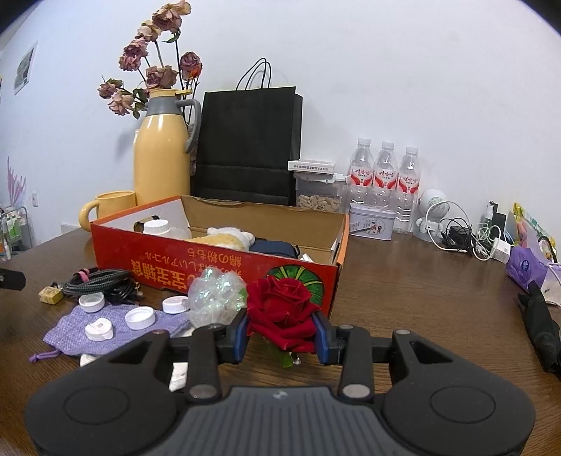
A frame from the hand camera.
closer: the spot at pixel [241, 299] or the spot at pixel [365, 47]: the spot at pixel [241, 299]
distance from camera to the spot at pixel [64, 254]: 354mm
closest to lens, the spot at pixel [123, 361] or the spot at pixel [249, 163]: the spot at pixel [123, 361]
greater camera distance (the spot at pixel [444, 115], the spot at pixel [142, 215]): the spot at pixel [444, 115]
